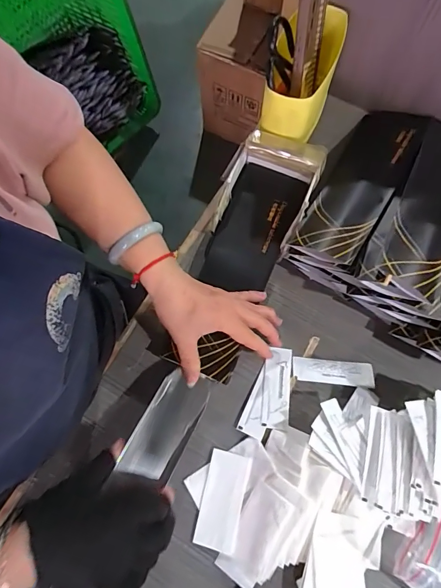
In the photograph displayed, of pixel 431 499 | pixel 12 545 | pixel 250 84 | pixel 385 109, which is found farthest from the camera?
pixel 250 84

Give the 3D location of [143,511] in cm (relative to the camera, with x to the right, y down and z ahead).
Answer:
(-6.7, 18.9, 33.3)

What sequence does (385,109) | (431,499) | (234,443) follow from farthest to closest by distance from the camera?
1. (385,109)
2. (234,443)
3. (431,499)

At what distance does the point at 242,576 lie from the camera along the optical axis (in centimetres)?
38.8

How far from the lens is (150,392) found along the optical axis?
45.8cm

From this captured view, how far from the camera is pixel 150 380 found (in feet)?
1.51

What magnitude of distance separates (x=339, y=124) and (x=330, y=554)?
0.54 meters

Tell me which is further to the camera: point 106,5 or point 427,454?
point 106,5

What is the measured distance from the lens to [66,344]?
309 mm

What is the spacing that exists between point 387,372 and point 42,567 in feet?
1.29

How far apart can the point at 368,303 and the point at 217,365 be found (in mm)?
188

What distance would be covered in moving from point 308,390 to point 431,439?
0.13 m

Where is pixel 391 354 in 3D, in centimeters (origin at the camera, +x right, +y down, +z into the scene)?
(20.7, 7.3, 46.4)

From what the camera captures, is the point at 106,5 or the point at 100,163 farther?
the point at 106,5

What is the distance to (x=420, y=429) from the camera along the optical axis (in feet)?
1.26

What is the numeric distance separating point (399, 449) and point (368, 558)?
115 mm

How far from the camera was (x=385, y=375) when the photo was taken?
1.501 feet

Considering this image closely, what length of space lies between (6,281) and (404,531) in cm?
43.8

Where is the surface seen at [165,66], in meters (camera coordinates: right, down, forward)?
(-0.202, -0.830, 1.400)

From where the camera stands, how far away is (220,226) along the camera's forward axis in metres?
0.49

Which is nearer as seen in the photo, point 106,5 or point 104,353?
point 104,353

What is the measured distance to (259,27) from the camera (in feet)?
3.63

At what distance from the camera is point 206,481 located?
42.1cm
